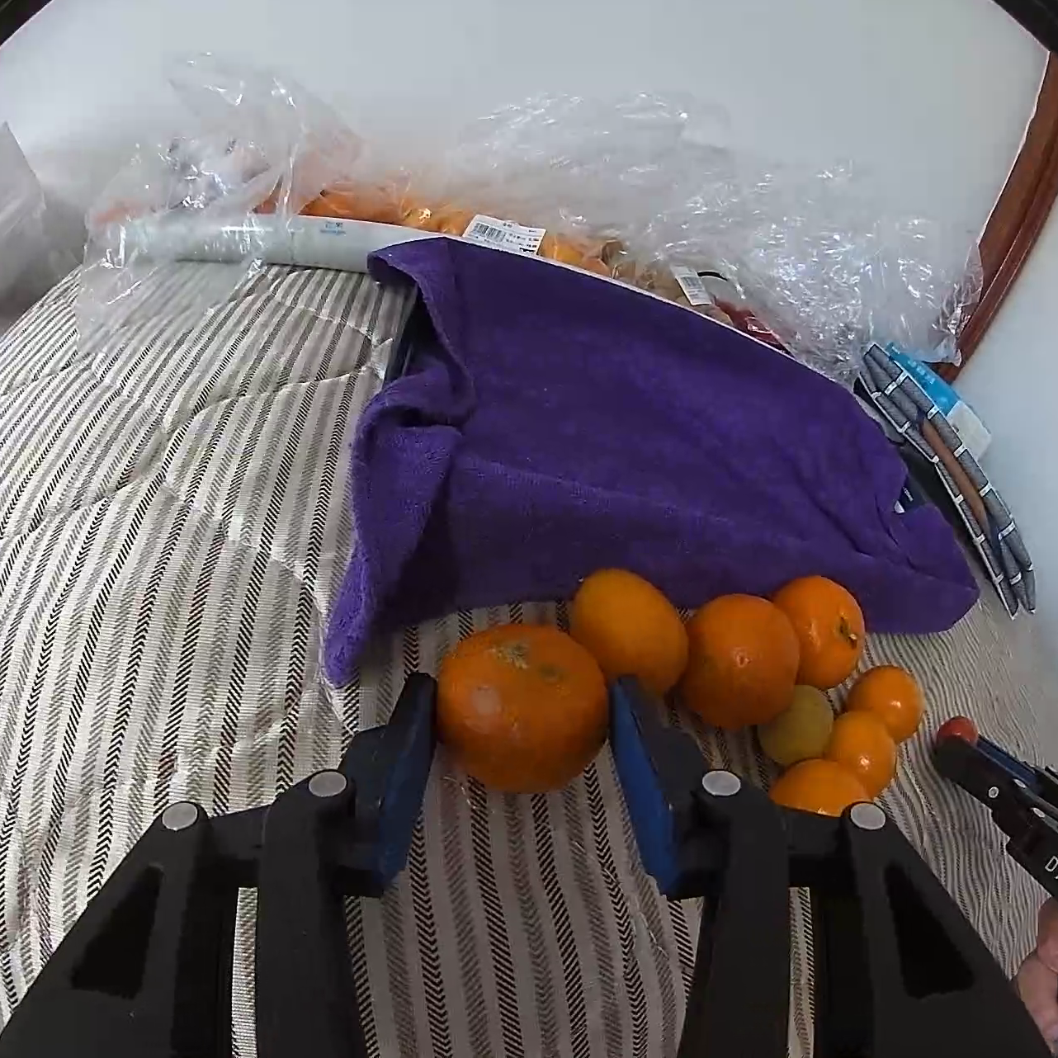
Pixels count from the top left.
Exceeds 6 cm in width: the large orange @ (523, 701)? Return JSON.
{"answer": false}
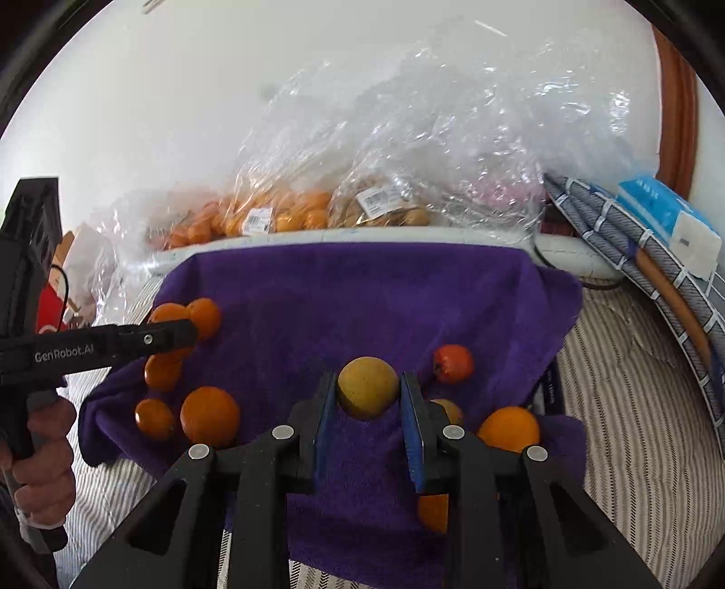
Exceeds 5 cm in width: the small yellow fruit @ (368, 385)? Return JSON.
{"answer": false}
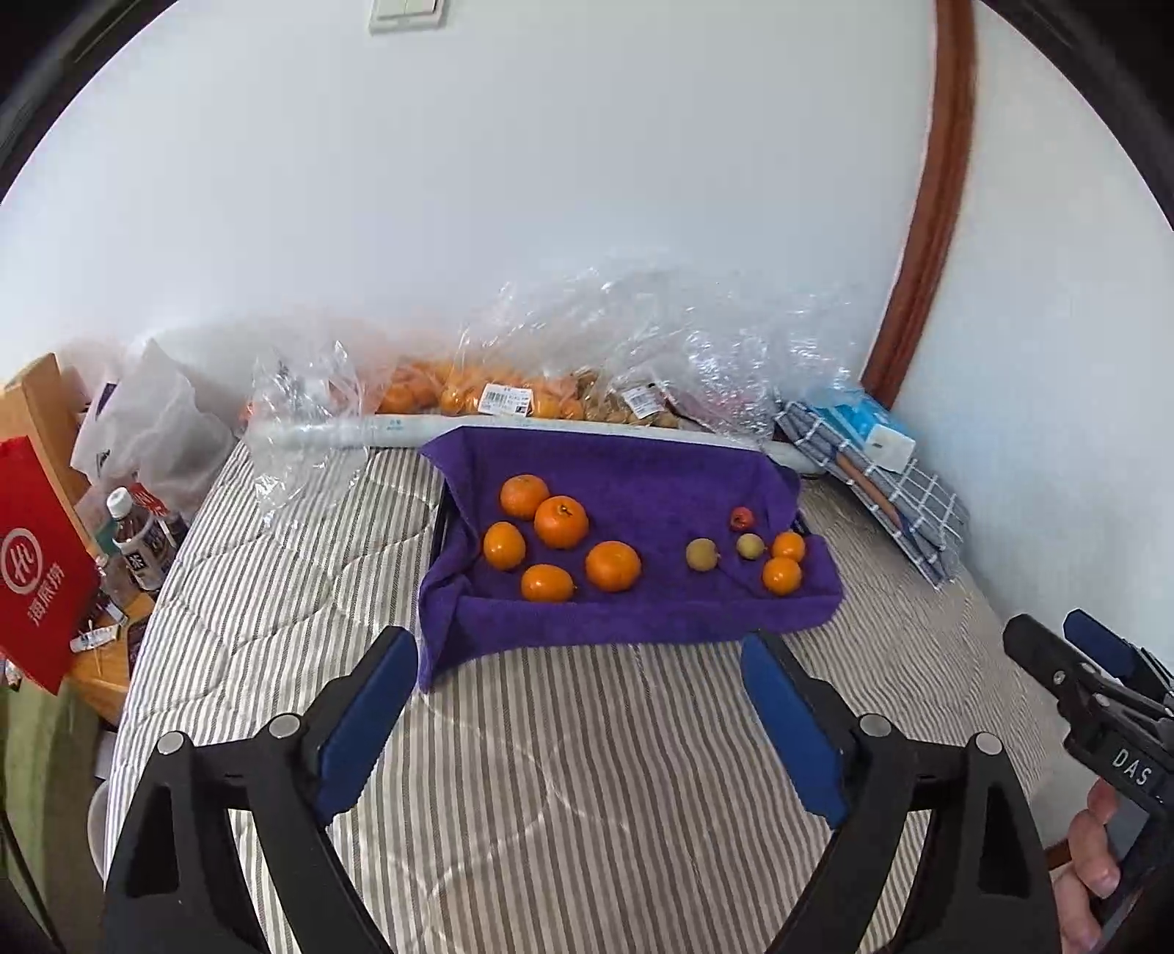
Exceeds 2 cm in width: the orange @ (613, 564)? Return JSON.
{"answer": true}
